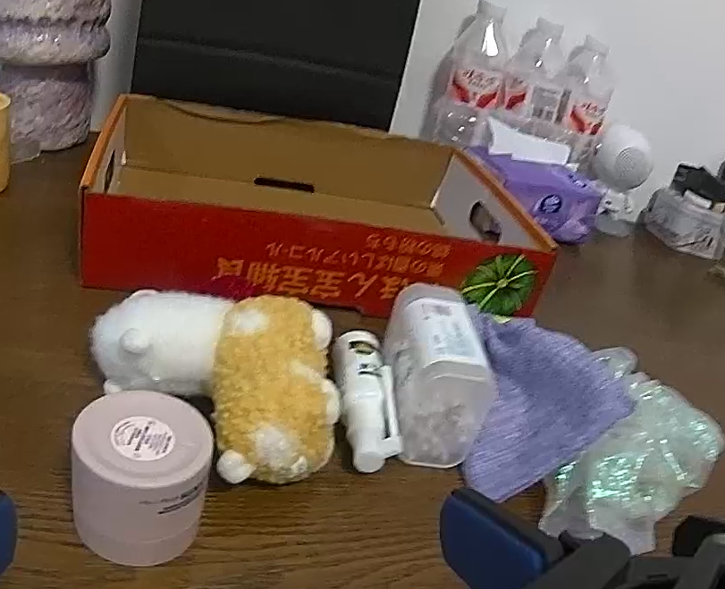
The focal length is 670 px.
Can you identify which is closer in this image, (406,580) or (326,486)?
(406,580)

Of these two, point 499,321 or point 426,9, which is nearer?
point 499,321

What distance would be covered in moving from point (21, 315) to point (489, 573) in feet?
1.113

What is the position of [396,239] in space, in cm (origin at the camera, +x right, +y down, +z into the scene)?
(2.2, -3.5, 43.4)

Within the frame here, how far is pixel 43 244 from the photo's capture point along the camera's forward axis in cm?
44.4

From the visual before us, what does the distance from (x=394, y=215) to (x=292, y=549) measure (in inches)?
16.53

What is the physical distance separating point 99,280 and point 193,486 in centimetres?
21.9

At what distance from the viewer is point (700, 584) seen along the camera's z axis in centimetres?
8.0

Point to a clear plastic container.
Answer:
(438, 384)

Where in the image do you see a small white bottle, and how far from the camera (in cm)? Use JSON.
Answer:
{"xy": [366, 398], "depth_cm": 34.1}

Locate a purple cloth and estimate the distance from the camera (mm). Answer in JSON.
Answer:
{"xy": [550, 411], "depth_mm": 349}

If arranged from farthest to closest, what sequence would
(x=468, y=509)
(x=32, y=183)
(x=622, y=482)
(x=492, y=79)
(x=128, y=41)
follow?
1. (x=492, y=79)
2. (x=128, y=41)
3. (x=32, y=183)
4. (x=622, y=482)
5. (x=468, y=509)

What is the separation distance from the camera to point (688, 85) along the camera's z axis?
2.686 feet

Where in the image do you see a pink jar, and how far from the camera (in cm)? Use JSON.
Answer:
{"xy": [140, 480], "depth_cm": 22.3}

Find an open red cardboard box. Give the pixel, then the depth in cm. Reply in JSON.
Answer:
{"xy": [308, 268], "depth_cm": 43.4}

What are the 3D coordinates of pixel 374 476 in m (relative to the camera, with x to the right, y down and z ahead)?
(0.007, 0.091, 0.329)

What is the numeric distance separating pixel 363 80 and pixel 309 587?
487mm

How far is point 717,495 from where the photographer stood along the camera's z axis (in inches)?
15.42

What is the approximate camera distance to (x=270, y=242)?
41.8 centimetres

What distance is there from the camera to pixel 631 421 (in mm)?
343

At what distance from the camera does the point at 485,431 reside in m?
0.356

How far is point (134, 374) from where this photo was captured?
313mm
